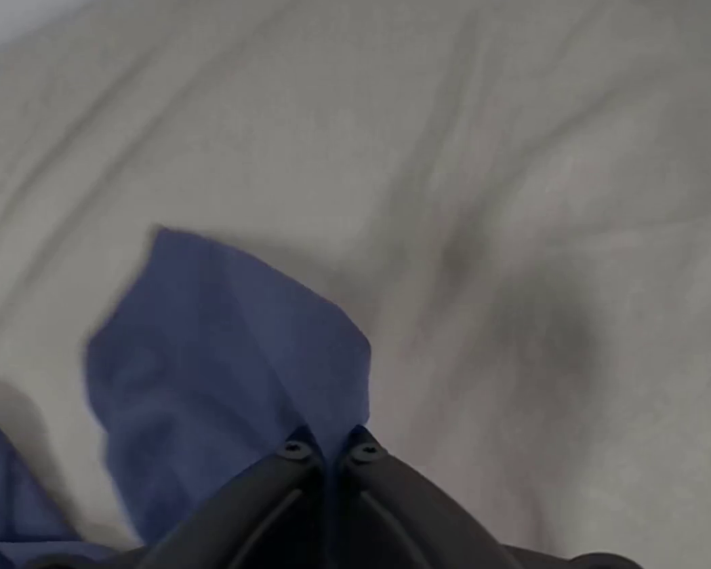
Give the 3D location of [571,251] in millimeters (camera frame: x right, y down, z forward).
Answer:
(107, -15, 172)

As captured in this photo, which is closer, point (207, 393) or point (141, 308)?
point (207, 393)

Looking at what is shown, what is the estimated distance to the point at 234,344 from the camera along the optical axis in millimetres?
170

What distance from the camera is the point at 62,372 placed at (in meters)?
0.182

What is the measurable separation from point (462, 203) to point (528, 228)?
0.121ft

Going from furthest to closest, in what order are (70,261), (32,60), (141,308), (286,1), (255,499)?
(32,60) > (286,1) > (70,261) > (141,308) > (255,499)

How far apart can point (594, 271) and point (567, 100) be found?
0.127 meters

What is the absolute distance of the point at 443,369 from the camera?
0.532ft

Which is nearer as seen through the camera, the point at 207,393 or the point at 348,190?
the point at 207,393

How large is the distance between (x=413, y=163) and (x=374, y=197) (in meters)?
0.033

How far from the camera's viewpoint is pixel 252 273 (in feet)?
0.599

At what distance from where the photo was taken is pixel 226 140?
0.790 feet

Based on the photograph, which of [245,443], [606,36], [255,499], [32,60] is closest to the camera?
[255,499]

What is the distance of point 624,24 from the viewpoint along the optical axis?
0.252m

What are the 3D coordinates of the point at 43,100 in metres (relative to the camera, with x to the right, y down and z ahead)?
(-0.389, -0.227, 0.337)

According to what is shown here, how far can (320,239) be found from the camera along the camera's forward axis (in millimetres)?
198

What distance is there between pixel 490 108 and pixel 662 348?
0.172m

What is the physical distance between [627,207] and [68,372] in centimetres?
33.3

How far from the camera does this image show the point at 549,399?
149 mm

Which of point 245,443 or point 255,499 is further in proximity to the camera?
point 245,443

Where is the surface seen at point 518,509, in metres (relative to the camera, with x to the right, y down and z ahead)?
(0.068, 0.093, 0.133)

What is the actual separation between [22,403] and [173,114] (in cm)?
24.2

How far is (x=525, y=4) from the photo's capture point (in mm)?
283
